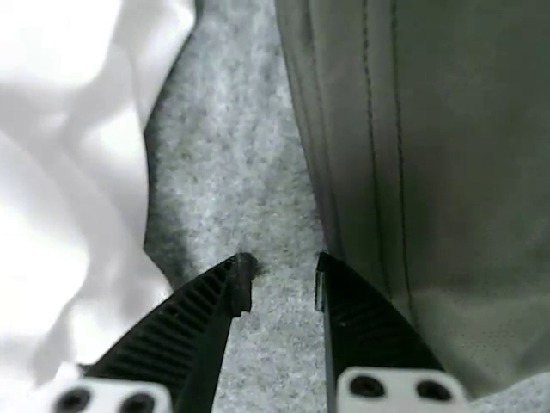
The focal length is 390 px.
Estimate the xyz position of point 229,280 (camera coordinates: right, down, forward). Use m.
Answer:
(-0.010, 0.023, 0.114)

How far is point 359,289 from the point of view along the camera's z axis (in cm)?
10.4

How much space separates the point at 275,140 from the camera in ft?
0.350

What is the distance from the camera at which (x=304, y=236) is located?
0.119m

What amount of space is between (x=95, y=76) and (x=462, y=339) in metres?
0.134

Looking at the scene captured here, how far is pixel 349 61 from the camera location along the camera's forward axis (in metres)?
0.098

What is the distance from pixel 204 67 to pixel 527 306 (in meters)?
0.126

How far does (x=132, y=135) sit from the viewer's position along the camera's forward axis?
100 mm

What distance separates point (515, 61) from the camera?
98 mm

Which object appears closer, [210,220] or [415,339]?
[415,339]

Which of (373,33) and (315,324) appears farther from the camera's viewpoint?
(315,324)

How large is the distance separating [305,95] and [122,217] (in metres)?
0.059

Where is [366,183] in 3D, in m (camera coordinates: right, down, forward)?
(0.029, -0.005, 0.112)

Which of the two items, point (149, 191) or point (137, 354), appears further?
point (149, 191)

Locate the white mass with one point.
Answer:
[60, 172]

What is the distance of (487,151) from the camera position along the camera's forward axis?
10.8 centimetres

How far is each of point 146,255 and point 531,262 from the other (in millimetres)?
118

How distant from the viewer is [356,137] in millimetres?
106
